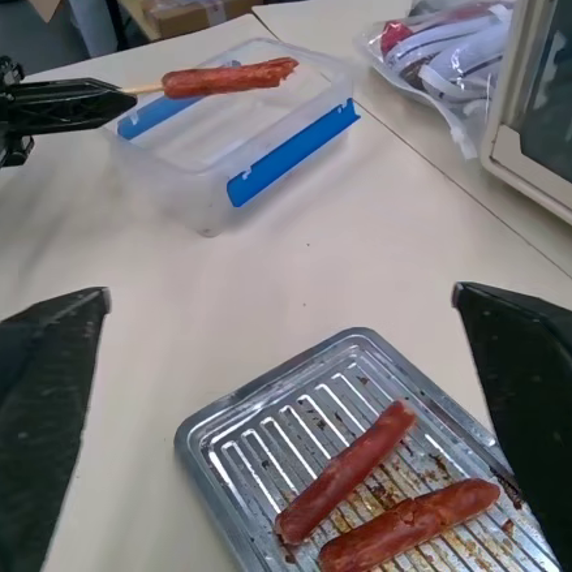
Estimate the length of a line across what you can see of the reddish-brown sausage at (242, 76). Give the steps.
True span ≈ 8.6 cm
Edges: (165, 86), (291, 71)
Apparent span = sqrt((291 - 165)^2 + (86 - 71)^2) = 127 px
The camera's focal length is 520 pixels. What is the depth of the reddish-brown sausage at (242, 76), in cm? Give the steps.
Distance = focal length * true span / apparent span = 520 * 8.6 / 127 = 35.2 cm
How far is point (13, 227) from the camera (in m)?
0.39
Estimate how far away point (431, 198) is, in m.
0.38
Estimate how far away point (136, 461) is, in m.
0.25
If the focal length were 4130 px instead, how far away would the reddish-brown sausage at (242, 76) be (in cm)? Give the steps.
Distance = focal length * true span / apparent span = 4130 * 8.6 / 127 = 279.7 cm
